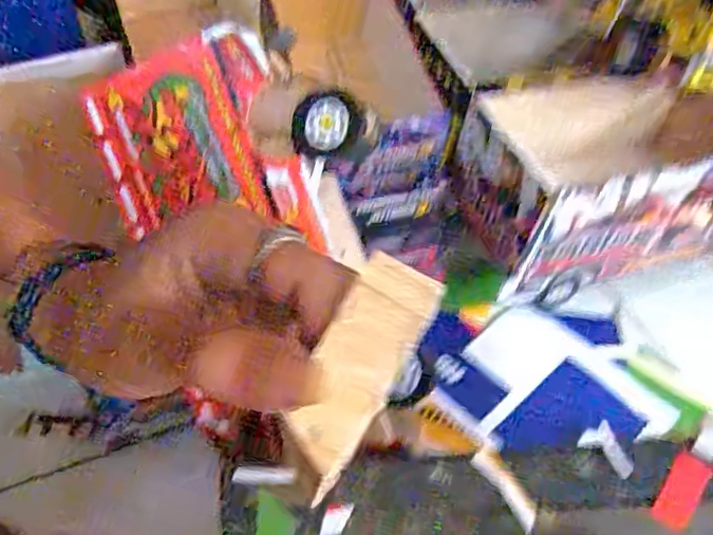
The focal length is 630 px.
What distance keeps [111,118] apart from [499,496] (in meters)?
0.34

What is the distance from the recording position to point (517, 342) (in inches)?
24.26

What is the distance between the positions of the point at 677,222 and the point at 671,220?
0.046 feet

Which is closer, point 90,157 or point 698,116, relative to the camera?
point 90,157

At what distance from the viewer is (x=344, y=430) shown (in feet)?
0.55

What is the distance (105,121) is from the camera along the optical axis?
0.43 meters

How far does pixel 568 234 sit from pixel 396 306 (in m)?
0.39

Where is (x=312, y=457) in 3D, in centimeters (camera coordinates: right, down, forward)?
(-1.2, 5.0, 16.4)

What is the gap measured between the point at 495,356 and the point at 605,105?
25.6 cm

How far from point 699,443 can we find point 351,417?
0.26 meters

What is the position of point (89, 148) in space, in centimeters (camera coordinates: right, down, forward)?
(-18.8, -8.3, 43.1)

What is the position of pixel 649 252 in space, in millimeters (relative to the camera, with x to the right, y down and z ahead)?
(261, -12, 593)

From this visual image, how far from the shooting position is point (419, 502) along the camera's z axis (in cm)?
32.4

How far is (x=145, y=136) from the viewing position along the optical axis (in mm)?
433

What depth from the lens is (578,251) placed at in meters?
0.55

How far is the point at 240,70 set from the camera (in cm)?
42.0

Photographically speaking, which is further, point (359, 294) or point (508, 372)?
point (508, 372)

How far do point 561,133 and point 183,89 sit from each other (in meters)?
0.39

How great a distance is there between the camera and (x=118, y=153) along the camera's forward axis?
0.43 meters

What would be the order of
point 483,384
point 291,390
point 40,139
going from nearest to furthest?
point 291,390, point 40,139, point 483,384

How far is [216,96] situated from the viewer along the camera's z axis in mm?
426

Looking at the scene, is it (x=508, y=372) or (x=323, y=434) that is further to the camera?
(x=508, y=372)

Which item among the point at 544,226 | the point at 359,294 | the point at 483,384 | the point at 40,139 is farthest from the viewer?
the point at 483,384
